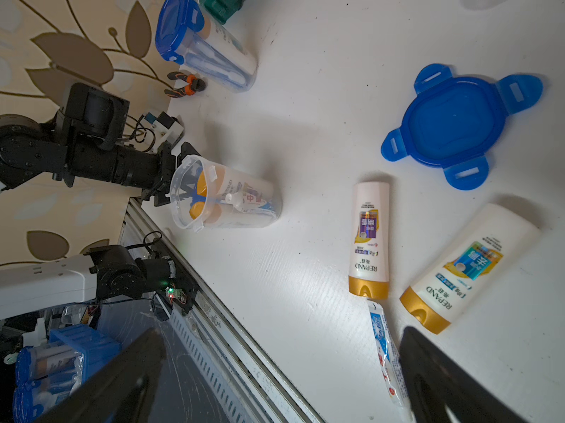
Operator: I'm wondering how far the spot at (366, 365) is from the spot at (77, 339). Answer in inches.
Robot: 30.1 in.
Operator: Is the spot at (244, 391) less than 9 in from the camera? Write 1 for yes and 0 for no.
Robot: 0
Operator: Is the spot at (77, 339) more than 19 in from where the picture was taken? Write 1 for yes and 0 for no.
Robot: 1
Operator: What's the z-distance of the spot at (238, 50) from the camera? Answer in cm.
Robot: 38.0 cm.
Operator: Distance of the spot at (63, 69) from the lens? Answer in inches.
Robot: 19.5 in.
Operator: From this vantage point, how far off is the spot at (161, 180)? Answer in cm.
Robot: 38.3 cm.
